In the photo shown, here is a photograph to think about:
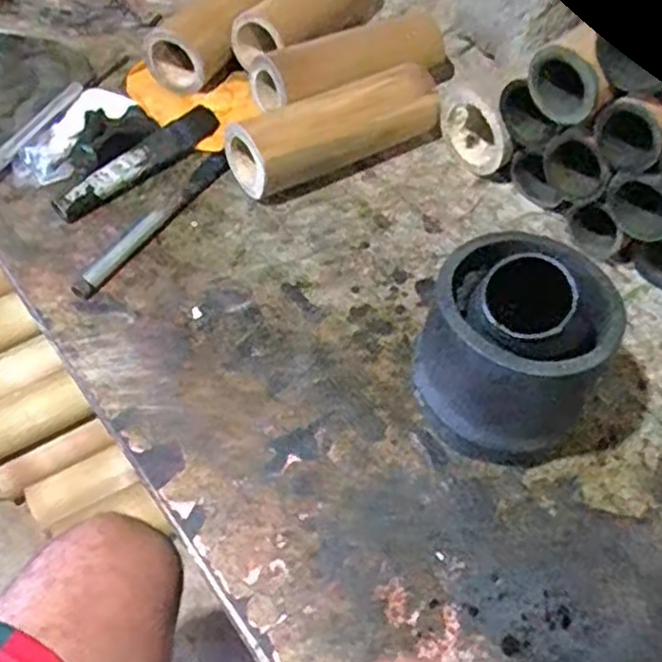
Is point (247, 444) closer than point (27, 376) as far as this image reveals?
Yes

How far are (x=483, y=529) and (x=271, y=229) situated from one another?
0.271 m

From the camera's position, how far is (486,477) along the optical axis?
44.0 cm

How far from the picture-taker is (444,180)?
603 mm

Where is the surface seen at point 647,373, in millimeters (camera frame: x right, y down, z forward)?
(218, 29, 492)

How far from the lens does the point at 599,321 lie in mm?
391

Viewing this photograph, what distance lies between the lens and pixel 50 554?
515 mm

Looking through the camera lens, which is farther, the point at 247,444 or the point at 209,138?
the point at 209,138

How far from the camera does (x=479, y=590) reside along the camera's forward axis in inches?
15.70

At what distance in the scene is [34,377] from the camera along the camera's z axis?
94.3 cm

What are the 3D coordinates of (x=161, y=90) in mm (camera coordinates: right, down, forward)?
(-148, -211, 625)

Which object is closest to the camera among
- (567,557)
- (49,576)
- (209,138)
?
(567,557)

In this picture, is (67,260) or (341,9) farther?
(341,9)

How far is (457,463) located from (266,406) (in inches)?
4.96

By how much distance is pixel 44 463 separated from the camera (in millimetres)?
940

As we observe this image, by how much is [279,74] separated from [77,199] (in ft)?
0.624

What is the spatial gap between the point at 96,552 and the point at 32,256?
220 mm

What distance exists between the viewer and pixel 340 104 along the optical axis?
1.786 feet

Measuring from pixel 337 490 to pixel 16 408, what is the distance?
2.046 ft

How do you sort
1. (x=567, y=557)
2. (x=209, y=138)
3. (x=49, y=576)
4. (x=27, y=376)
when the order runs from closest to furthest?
(x=567, y=557) < (x=49, y=576) < (x=209, y=138) < (x=27, y=376)

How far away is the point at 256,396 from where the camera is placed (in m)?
0.463

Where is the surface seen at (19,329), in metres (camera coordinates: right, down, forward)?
(-0.427, -0.003, 0.977)

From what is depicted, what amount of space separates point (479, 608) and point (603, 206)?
0.297 meters
